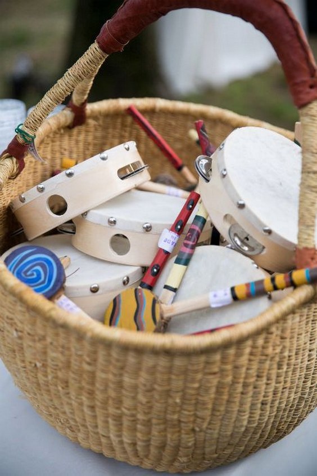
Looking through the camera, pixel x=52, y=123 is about 39.6 inches away.
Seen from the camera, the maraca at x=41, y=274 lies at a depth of 31.9 inches.
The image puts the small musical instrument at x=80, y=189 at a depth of 34.4 inches.
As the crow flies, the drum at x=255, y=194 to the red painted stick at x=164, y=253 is 4.6 inches.
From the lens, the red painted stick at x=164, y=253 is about 34.0 inches away.
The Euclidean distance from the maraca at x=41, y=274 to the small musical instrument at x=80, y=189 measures 4.3 inches.
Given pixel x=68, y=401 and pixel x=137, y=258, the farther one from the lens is pixel x=137, y=258.
